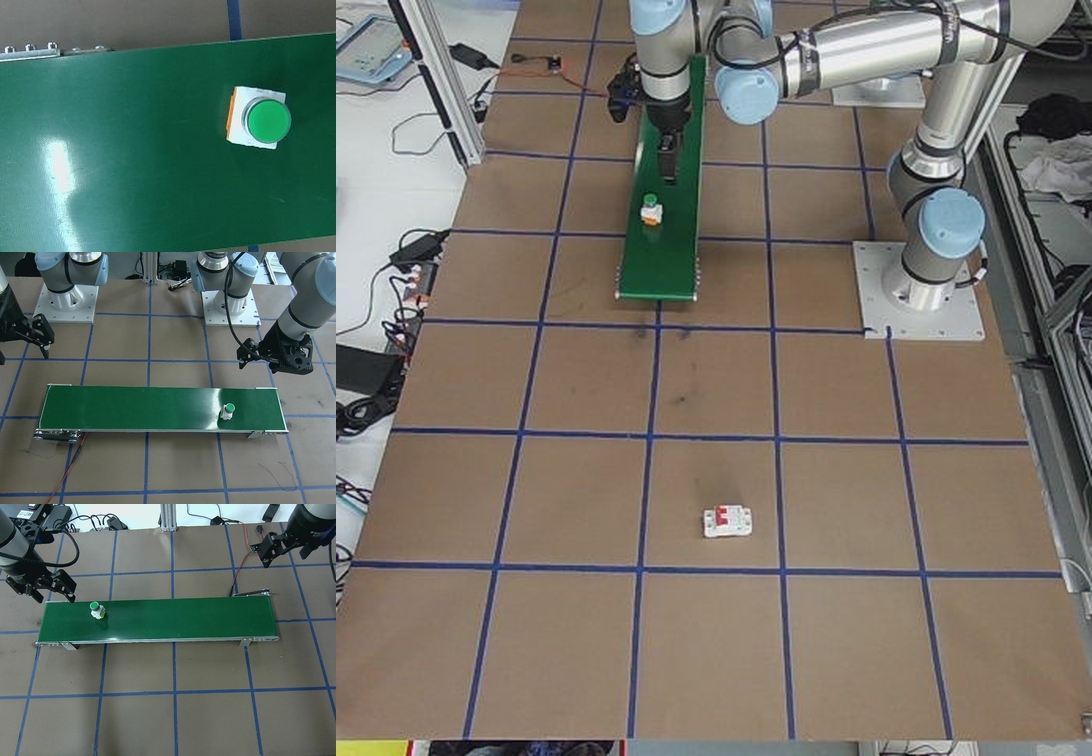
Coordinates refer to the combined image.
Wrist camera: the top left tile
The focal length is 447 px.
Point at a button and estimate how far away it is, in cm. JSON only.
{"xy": [258, 119], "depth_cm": 27.8}
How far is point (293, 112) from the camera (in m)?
0.33
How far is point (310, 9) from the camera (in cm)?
37.9
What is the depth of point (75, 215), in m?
0.32
